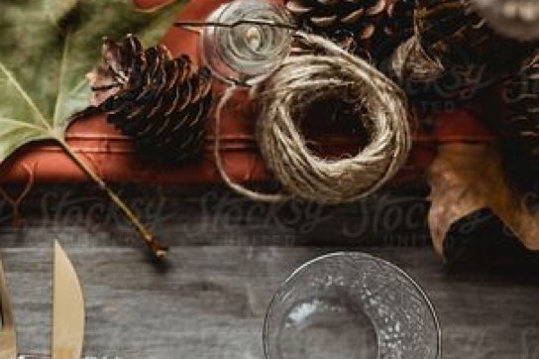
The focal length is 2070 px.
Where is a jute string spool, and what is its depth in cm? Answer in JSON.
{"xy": [295, 106], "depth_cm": 100.4}
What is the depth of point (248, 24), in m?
0.999
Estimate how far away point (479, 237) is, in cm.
105.2
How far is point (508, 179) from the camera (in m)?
1.035
